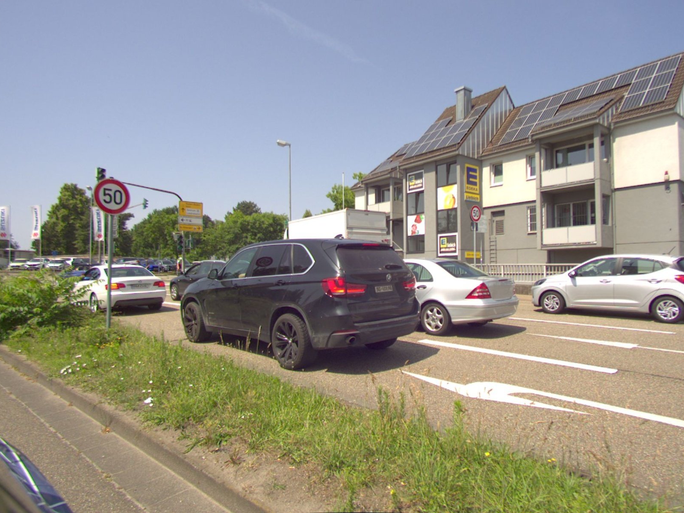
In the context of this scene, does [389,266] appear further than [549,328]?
No

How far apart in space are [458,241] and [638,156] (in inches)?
395

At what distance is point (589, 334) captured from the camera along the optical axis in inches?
297

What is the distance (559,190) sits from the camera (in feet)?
73.5

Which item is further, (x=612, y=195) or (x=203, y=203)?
(x=203, y=203)

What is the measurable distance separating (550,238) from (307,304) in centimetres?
2065

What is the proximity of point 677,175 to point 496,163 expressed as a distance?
10.1 meters

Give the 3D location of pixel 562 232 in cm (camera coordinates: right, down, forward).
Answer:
(1156, -123, 2183)

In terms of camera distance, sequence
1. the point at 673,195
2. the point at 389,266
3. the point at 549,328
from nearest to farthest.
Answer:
the point at 389,266
the point at 549,328
the point at 673,195

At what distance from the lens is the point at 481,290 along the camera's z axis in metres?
7.15

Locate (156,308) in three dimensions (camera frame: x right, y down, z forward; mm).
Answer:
(-5500, 1501, 12974)

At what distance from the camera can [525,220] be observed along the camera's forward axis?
82.3 feet

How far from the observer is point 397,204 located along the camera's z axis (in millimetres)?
32665

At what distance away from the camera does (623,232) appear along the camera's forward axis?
20824 millimetres

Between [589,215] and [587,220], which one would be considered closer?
[589,215]

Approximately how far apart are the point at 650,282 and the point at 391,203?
2400 centimetres

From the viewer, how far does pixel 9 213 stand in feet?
178

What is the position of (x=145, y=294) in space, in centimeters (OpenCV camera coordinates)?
(-540, 102, 1205)

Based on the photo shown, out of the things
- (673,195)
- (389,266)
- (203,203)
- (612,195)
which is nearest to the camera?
(389,266)

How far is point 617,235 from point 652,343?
55.8 ft

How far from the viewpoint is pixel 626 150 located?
20622 mm

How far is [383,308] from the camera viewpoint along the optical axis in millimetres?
5109

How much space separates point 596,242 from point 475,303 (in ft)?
60.8
